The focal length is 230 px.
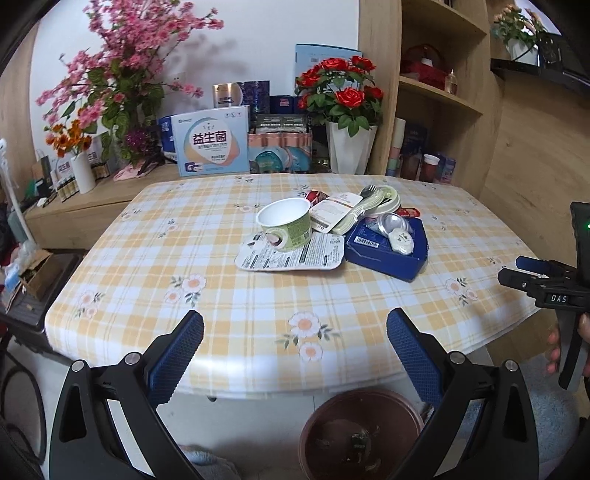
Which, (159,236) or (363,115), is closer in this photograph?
(159,236)

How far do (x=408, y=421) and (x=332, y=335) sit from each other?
0.362 meters

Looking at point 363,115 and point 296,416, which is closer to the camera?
point 296,416

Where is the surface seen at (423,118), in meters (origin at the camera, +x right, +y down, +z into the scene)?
(0.643, -0.626, 0.855)

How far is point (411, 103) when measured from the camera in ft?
2.681

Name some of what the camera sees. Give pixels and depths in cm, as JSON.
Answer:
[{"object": "flat dark-blue cardboard box", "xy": [387, 249], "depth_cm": 32.7}, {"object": "flat white printed foil lid", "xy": [291, 254], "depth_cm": 34.6}, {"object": "fork", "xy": [375, 201], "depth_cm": 36.9}, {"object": "silvery foil disc", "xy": [390, 223], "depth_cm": 35.2}, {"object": "yellow-and-white checked floral cloth", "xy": [257, 295], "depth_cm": 30.7}, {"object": "brown round plastic basin", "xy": [361, 435], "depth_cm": 47.4}]

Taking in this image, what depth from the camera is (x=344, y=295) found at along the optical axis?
31.1 cm

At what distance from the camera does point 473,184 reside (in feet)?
2.382

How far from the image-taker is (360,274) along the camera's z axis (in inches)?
13.60

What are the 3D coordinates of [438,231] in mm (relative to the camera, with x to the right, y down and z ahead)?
(343, -32, 456)

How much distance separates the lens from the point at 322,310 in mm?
290

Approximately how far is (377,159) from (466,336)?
25.32 inches

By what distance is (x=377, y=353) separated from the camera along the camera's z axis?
239 mm

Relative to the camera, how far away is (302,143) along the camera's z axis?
0.647 m

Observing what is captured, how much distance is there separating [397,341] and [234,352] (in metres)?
0.200

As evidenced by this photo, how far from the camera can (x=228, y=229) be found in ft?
1.410

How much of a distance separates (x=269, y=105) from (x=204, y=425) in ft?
3.670
